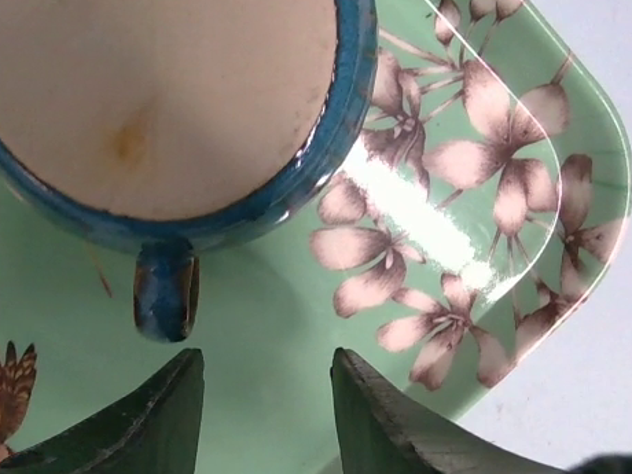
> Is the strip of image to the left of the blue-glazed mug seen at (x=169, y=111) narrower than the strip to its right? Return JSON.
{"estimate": "yes"}
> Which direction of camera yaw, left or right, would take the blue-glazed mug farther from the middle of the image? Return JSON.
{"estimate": "right"}
